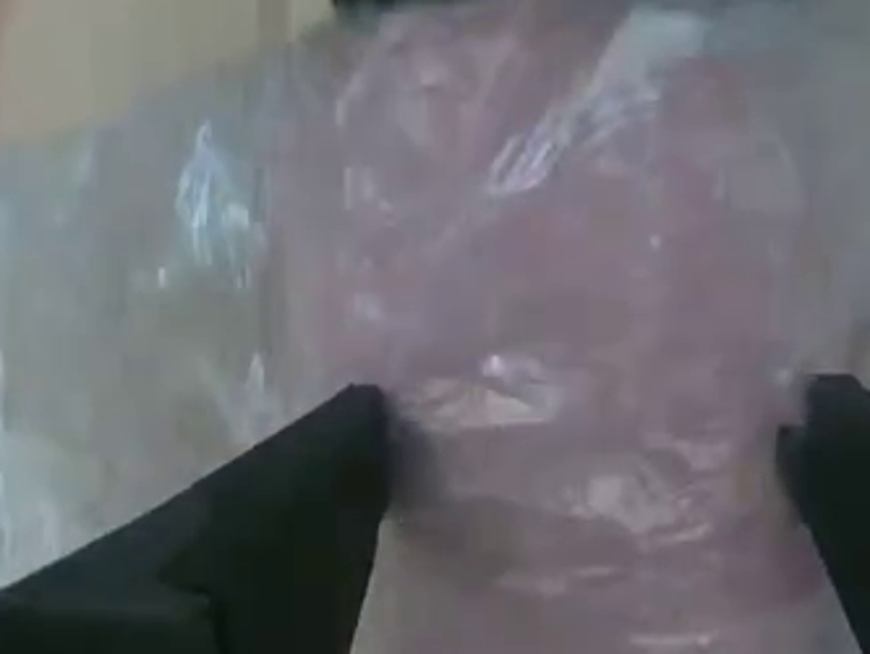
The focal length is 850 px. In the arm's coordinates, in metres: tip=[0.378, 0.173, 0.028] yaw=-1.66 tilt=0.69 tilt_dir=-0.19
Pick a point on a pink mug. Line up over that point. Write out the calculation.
Pink mug: pixel (568, 275)
Spot straight below the gripper: (585, 410)
Offset right in the picture ≈ -0.004 m
Offset up in the picture ≈ 0.015 m
Picture right, in the arm's axes = (cos(yaw), sin(yaw)) = (cos(-1.66), sin(-1.66)) = (-0.089, -0.996)
Picture up, in the arm's axes = (-sin(yaw), cos(yaw)) = (0.996, -0.089)
Move = offset right · picture right + offset up · picture up = -0.004 · (-0.089, -0.996) + 0.015 · (0.996, -0.089) = (0.015, 0.003) m
Target = tip + move = (0.378, 0.173) + (0.015, 0.003) = (0.393, 0.176) m
Distance to move = √(0.015² + 0.003²) = 0.015 m
Already lined up (within 0.02 m)? 0.015 < 0.02, so yes
